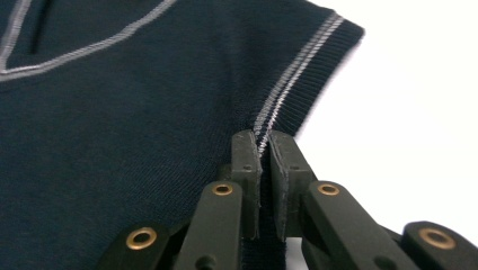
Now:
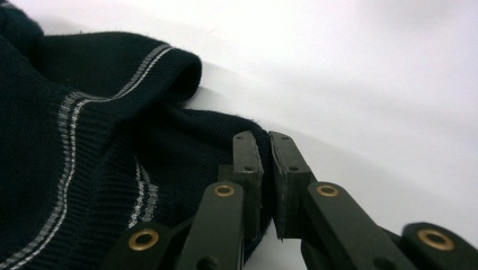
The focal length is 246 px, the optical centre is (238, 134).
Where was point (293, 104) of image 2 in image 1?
out of view
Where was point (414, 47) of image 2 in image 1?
out of view
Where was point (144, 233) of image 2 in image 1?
on the gripper
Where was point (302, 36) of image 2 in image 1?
out of view
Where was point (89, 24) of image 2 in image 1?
out of view
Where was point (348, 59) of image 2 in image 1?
out of view
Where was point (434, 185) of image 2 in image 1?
out of view
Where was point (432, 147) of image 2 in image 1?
out of view
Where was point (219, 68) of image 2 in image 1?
out of view
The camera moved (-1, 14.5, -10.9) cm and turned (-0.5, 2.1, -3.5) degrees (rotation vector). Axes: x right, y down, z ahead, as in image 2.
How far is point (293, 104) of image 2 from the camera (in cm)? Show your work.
Same point in image 1: out of view, so can't triangulate
Estimated depth: about 16.3 cm
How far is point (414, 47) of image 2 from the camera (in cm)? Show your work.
Same point in image 1: out of view, so can't triangulate
Estimated depth: about 18.3 cm
